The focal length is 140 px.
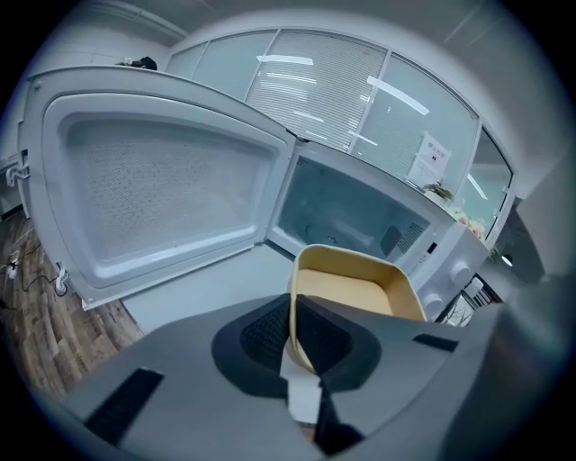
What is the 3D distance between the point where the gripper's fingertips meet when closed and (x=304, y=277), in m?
0.04

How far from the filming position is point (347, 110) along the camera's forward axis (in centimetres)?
82.2

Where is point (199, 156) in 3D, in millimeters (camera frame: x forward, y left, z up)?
(125, 102, 84)

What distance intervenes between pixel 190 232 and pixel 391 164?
1327mm

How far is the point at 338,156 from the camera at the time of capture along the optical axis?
0.707 feet

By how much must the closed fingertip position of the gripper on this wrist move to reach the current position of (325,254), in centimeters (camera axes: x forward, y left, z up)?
(3.5, -3.1, 2.8)

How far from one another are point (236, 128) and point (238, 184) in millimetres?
82

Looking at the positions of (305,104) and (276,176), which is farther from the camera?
(305,104)

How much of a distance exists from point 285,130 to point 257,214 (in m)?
0.16

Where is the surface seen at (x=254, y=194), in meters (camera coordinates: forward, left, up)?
(0.236, 0.064, 0.066)

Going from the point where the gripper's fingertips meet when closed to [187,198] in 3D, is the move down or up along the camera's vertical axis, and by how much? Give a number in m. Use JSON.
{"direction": "up", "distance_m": 0.093}

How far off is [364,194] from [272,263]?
0.23 m

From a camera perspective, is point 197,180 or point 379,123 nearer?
point 197,180

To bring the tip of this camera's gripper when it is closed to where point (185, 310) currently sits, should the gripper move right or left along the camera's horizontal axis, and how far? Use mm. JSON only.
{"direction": "left", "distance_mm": 152}

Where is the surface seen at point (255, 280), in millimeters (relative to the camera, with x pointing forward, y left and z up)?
(240, 65, -92)

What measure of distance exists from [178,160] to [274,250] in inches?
10.60

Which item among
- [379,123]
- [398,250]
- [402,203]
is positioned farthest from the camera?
[379,123]

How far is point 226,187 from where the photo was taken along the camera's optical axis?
182 millimetres

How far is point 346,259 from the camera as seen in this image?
15.0 cm

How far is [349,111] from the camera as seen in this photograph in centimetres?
82.1

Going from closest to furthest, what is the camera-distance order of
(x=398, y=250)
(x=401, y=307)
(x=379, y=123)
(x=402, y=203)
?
(x=401, y=307), (x=402, y=203), (x=398, y=250), (x=379, y=123)

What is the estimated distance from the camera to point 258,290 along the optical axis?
0.22 meters

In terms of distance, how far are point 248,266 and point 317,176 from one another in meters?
0.22

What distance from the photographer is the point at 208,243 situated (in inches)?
7.81

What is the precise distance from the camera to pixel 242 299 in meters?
0.20

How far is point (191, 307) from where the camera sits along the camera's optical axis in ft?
0.50

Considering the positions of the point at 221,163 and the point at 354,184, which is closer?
the point at 221,163
